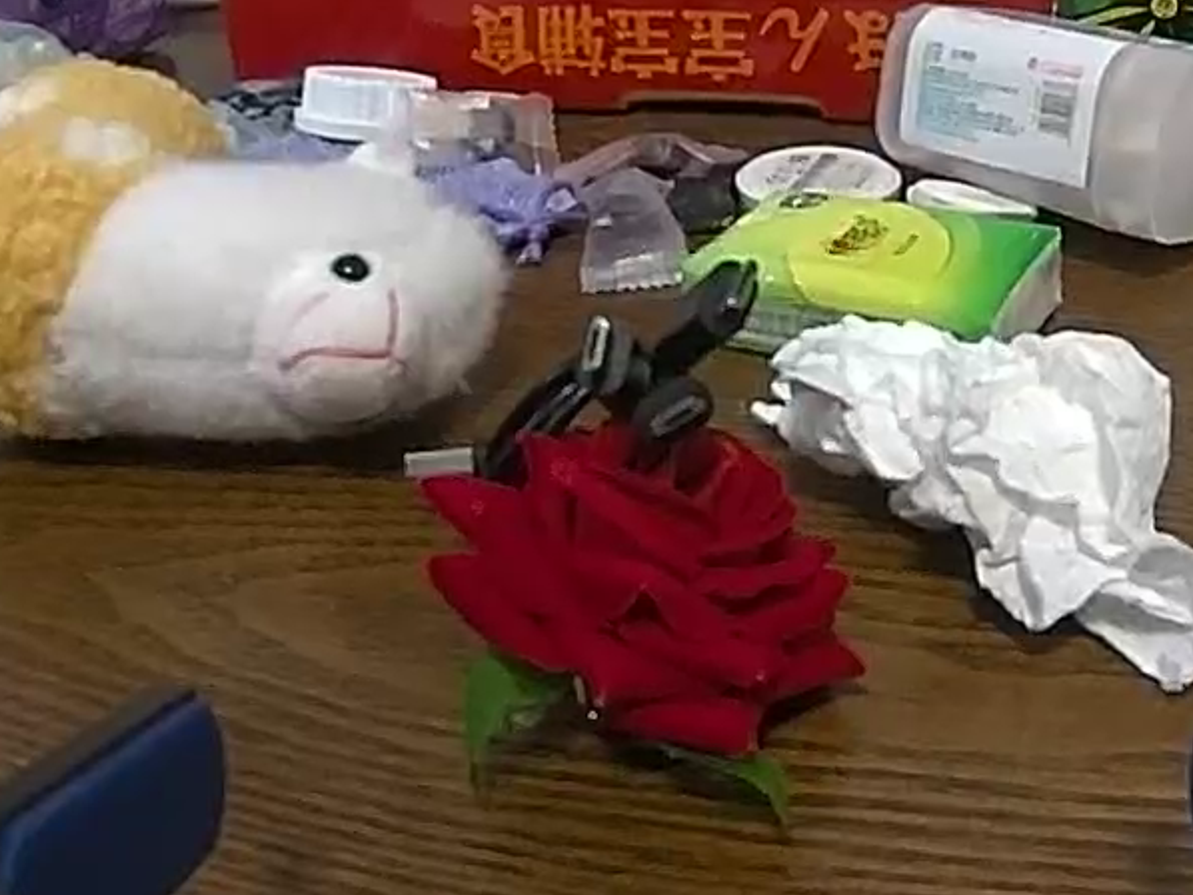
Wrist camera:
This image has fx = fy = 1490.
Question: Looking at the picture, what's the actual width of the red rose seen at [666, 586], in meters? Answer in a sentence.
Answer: A gripper closing on the red rose seen at [666, 586] needs an opening of about 0.043 meters.

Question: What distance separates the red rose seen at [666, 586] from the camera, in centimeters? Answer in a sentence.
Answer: The red rose seen at [666, 586] appears at a camera distance of 18.1 centimeters.

